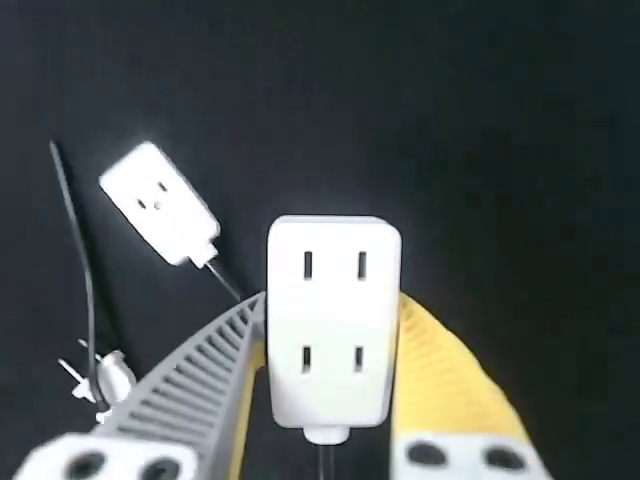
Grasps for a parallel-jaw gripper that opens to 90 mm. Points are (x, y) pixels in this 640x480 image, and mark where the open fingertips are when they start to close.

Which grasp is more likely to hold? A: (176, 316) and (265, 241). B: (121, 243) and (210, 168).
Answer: B

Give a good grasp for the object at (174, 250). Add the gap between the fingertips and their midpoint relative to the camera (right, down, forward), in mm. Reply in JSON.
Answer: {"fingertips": [[125, 246], [213, 175]], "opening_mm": 53, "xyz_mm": [-66, -11, 214]}

